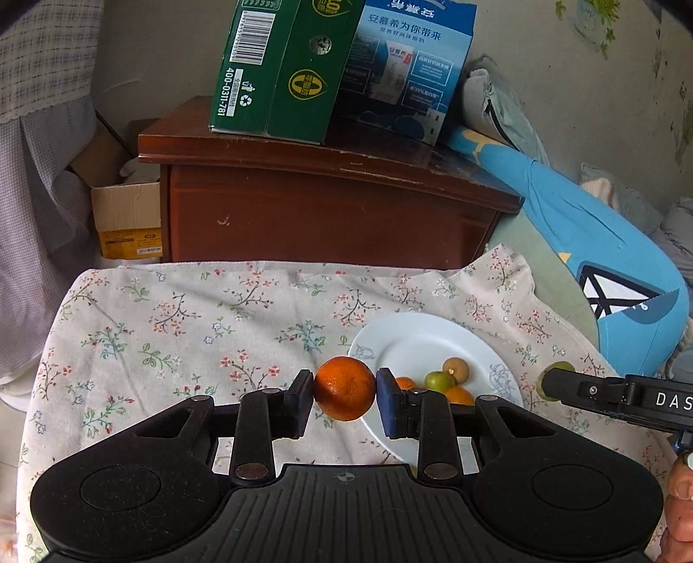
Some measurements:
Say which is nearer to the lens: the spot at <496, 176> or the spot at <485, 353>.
the spot at <485, 353>
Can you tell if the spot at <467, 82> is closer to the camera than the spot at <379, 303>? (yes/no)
no
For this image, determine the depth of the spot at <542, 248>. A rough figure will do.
382 millimeters
